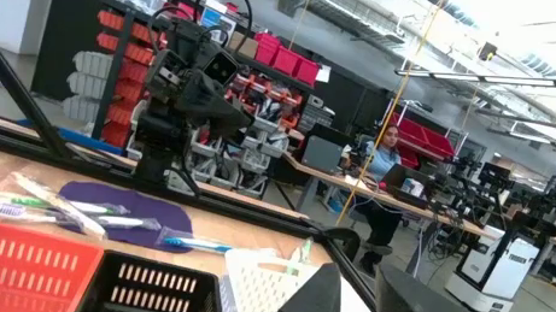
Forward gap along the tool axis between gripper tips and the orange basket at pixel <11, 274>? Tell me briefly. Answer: Close to 20.7 cm.
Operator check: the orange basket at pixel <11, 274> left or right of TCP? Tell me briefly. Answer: Should be left.
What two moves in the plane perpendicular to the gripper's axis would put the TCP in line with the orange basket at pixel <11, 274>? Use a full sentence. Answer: The gripper should go 28.6 cm to the left and 11.9 cm down.
